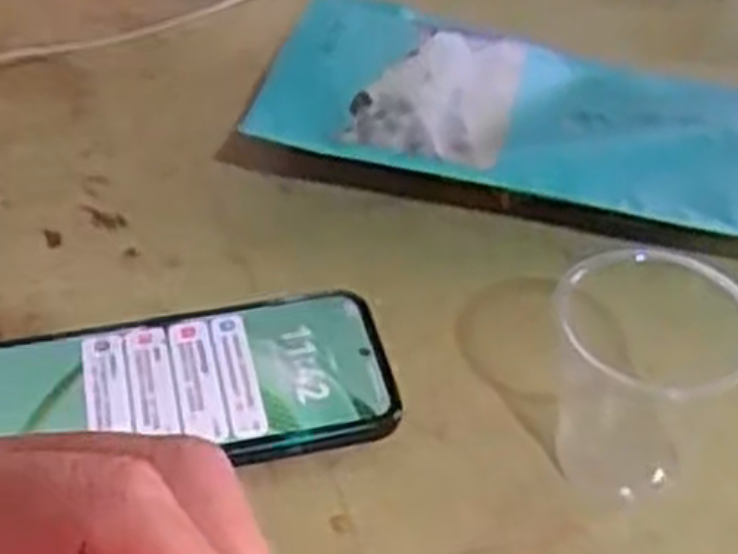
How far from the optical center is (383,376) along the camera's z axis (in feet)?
1.426

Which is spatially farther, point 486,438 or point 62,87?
point 62,87

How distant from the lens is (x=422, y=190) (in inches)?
21.27

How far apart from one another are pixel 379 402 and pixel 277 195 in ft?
0.498

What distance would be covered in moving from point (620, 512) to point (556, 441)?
0.120 ft

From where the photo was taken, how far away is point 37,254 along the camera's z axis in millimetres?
510

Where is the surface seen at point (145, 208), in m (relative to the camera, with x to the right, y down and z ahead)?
(-0.105, -0.032, 0.531)

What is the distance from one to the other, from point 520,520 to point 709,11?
39.6 centimetres

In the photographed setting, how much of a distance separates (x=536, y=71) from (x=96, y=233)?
0.239 m

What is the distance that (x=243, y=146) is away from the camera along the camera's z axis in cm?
54.9

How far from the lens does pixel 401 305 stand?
48.7 centimetres

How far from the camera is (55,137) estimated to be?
1.855 feet

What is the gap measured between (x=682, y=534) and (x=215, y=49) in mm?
363

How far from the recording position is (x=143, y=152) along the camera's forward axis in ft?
1.827

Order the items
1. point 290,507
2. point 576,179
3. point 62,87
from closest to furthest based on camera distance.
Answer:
point 290,507
point 576,179
point 62,87

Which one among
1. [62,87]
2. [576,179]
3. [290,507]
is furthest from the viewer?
[62,87]

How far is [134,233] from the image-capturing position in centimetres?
51.1

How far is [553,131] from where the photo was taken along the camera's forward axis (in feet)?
1.716

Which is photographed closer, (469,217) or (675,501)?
(675,501)

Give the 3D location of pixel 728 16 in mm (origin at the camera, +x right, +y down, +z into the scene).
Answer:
(213, -154, 679)

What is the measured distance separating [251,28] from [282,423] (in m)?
0.287

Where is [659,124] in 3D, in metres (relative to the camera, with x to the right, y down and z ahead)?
(0.137, -0.072, 0.542)

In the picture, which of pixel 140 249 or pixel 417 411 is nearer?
pixel 417 411
